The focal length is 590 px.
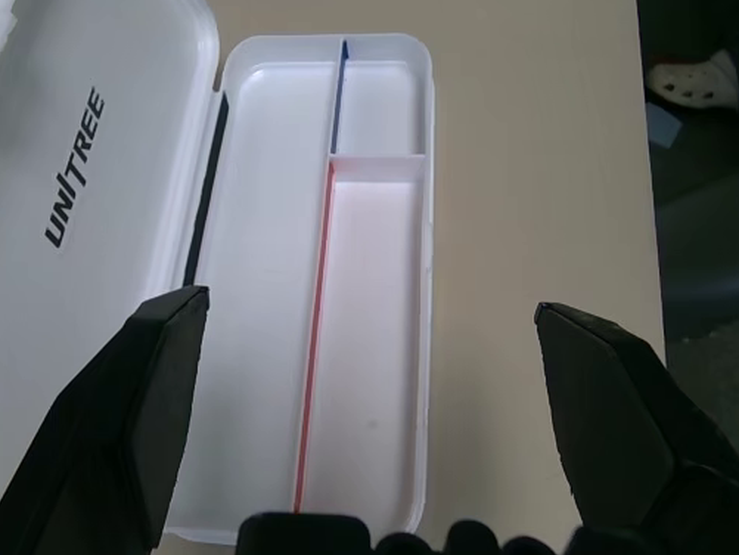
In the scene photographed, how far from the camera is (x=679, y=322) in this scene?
41.6 centimetres

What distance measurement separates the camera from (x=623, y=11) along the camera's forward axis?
0.851 ft

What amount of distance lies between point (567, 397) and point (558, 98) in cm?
16.8

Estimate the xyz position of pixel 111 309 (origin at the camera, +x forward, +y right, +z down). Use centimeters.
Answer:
(18.0, -8.2, 1.0)

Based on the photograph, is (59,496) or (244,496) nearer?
(59,496)

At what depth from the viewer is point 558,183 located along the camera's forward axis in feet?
0.74

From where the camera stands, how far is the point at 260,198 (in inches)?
8.89

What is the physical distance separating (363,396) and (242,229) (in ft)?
0.26

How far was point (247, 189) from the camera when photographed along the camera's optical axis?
0.23 meters

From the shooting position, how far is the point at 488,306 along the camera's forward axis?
0.20 metres

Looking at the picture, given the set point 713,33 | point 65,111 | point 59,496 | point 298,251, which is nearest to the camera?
point 59,496

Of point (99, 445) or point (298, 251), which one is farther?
point (298, 251)

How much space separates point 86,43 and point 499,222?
15.2cm

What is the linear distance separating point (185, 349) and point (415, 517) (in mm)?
101

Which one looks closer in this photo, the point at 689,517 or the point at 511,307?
the point at 689,517

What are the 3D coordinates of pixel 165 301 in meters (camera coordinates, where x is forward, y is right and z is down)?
(0.109, -0.039, 0.005)

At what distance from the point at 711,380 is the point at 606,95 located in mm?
767

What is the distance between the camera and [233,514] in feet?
0.58

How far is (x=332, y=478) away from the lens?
18.0 cm

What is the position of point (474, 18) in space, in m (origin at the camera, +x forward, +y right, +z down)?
(0.264, 0.046, -0.115)

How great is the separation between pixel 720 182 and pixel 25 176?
0.40 meters

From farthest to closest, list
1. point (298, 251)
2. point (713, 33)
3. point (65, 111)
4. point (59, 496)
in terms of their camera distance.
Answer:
point (713, 33) > point (298, 251) > point (65, 111) > point (59, 496)

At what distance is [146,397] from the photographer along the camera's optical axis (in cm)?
8.3
